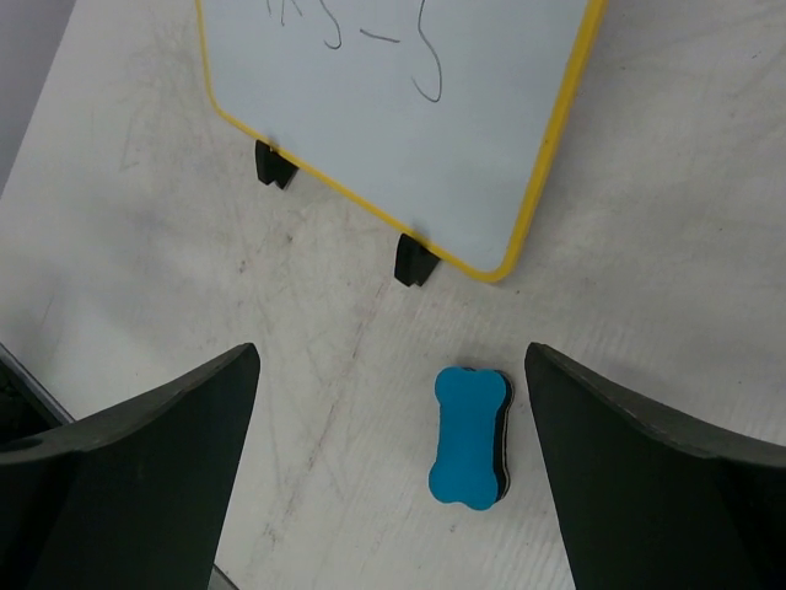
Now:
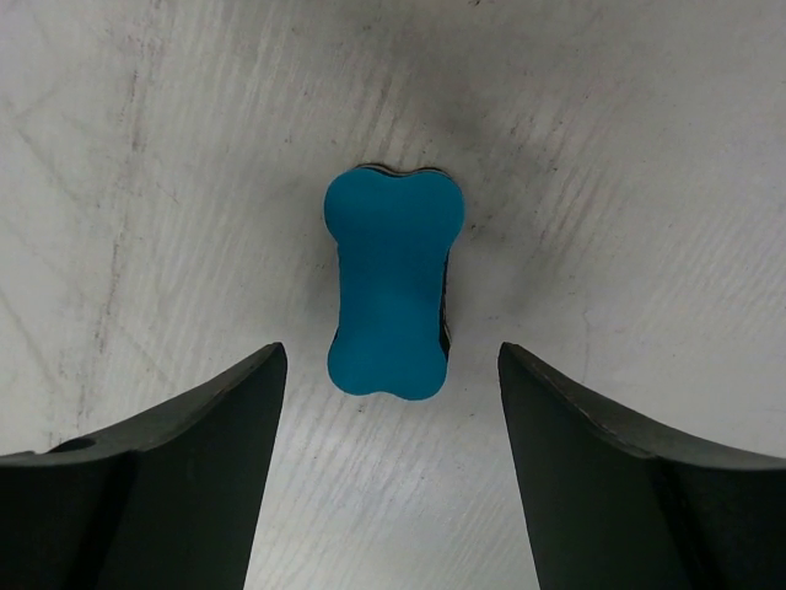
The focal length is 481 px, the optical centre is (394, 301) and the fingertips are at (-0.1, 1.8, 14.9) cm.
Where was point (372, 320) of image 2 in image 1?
[455, 452]
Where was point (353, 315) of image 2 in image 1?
[445, 449]
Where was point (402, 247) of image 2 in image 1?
[473, 408]
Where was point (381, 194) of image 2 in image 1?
[464, 379]
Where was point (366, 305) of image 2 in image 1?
[452, 442]
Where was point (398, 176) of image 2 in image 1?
[474, 370]
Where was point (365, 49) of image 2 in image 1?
[465, 313]
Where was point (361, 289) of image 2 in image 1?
[450, 432]
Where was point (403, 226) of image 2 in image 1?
[474, 396]
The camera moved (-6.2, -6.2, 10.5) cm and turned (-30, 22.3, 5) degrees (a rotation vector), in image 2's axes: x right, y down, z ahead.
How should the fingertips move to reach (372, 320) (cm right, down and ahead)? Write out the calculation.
In image 1: (455, 452)
Lens distortion: small
Without the rotation = (455, 452) rotated by (30, -22.3, -5) degrees = (263, 194)
Disparity in y = 194 - 320 = -126 px
Pixels from centre = 194 - 301 = -107 px
Depth = (focal length * move down - pixels from centre * move ahead) / disparity = (481 * (-6.2) - (-107) * 10.5) / (-126) = (-2982.2 - (-1123.5)) / (-126) = -1858.7 / (-126) = 14.8 cm
Right of the camera = (x - centre x) * depth / focal length = (372 - 394) * 14.8 / 481 = -0.7 cm
Down from the camera = (y - centre y) * depth / focal length = (320 - 301) * 14.8 / 481 = 0.6 cm
From the fingertips = (right, down, depth) - fingertips = (-0.7, 0.6, 14.8) - (-0.1, 1.8, 14.9) = (-0.6, -1.2, -0.1) cm
Is that point where the fingertips would close? maybe
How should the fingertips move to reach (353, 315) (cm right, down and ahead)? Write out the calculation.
In image 1: (445, 449)
Lens distortion: small
Without the rotation = (445, 449) rotated by (30, -22.3, -5) degrees = (252, 192)
Disparity in y = 192 - 315 = -123 px
Pixels from centre = 192 - 301 = -109 px
Depth = (focal length * move down - pixels from centre * move ahead) / disparity = (481 * (-6.2) - (-109) * 10.5) / (-123) = (-2982.2 - (-1144.5)) / (-123) = -1837.7 / (-123) = 14.9 cm
Right of the camera = (x - centre x) * depth / focal length = (353 - 394) * 14.9 / 481 = -1.3 cm
Down from the camera = (y - centre y) * depth / focal length = (315 - 301) * 14.9 / 481 = 0.4 cm
From the fingertips = (right, down, depth) - fingertips = (-1.3, 0.4, 14.9) - (-0.1, 1.8, 14.9) = (-1.2, -1.4, 0.0) cm
Is that point where the fingertips would close? maybe
